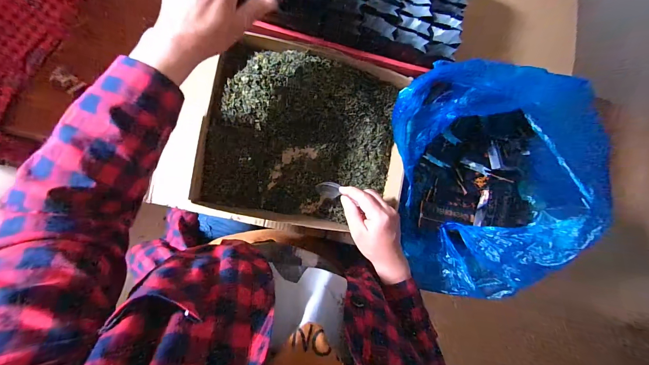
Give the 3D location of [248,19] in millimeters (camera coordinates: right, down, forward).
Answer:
(-91, -196, 330)

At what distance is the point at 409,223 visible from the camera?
546 millimetres

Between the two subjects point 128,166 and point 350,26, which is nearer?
point 128,166

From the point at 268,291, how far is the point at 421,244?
34.6cm

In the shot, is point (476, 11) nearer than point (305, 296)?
No

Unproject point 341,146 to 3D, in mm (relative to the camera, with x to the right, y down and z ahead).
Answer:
(31, -65, 501)

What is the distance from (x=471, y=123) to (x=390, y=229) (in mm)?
282

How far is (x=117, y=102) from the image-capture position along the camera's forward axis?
0.904ft

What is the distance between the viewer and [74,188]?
0.260 m

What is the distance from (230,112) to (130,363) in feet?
1.100

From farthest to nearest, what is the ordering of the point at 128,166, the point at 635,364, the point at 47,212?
1. the point at 635,364
2. the point at 128,166
3. the point at 47,212

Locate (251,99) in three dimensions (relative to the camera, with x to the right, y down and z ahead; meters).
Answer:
(-0.113, -0.128, 0.426)

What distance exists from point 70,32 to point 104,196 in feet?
1.926

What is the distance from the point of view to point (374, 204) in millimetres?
401

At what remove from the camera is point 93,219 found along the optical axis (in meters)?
0.270

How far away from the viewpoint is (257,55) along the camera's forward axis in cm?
44.8

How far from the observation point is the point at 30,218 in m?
0.231

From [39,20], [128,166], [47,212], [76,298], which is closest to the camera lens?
[76,298]

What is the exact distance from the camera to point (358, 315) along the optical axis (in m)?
0.296

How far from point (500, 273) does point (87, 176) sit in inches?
22.10

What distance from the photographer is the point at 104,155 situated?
0.890 ft

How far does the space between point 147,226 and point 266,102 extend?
872mm
